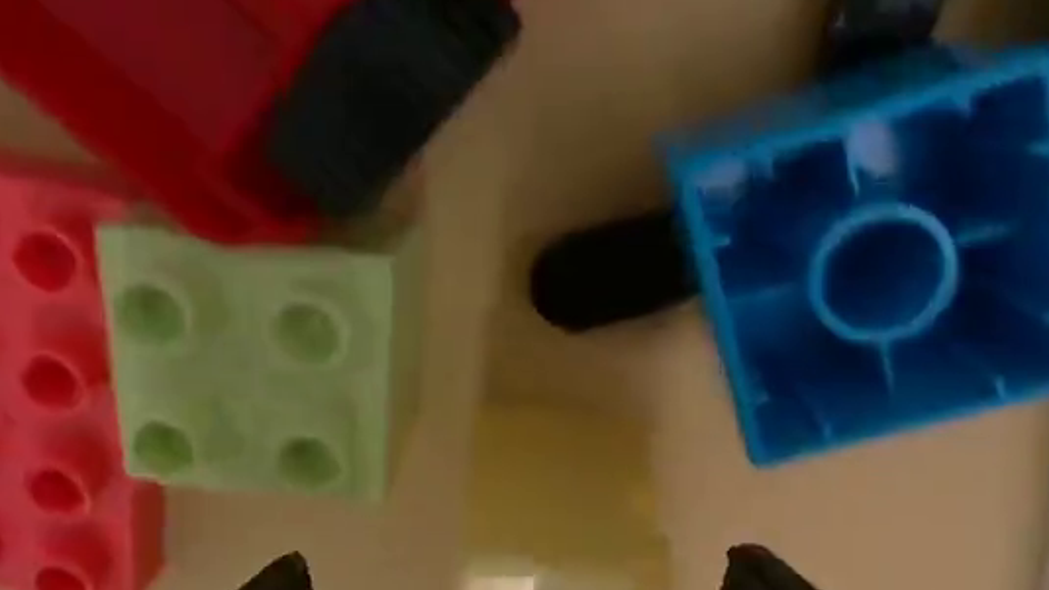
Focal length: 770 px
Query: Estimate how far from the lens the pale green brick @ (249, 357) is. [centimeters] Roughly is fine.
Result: 9 cm.
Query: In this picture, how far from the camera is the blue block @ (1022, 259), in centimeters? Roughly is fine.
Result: 7 cm.
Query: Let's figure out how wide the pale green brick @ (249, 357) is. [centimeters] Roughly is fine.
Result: 3 cm.
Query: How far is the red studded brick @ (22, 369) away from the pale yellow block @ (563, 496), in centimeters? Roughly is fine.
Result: 7 cm.
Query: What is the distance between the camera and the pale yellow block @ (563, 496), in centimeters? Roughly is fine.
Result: 9 cm.
